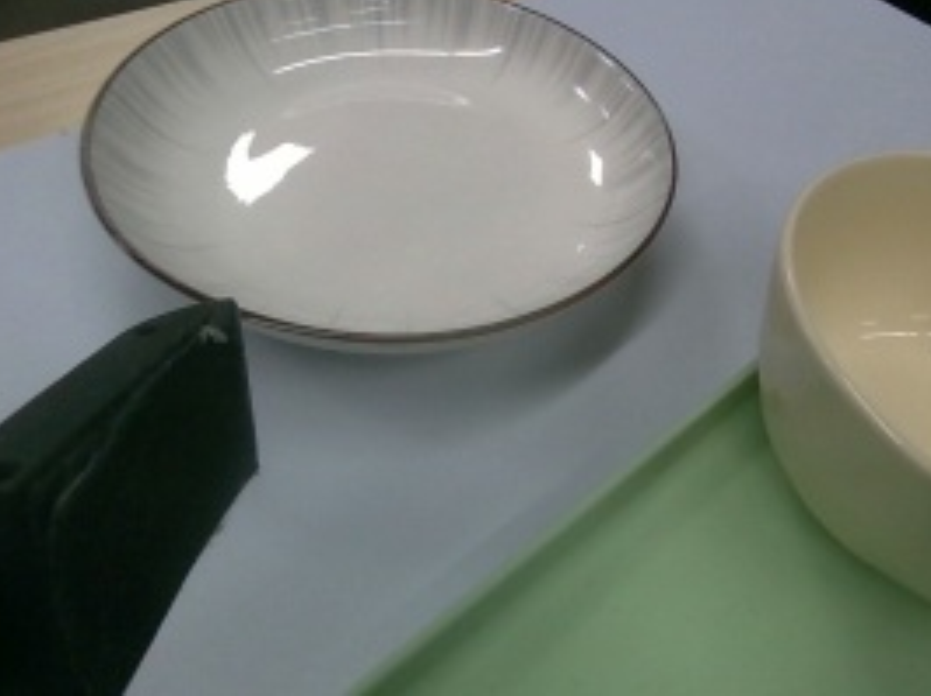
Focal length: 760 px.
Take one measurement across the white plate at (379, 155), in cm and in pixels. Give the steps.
Real span ≈ 17.3 cm
Opposite edges: (85, 166), (673, 166)
Apparent span = 673 − 85 = 588 px
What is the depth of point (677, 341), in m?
0.235
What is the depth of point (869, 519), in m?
0.157
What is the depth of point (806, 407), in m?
0.160
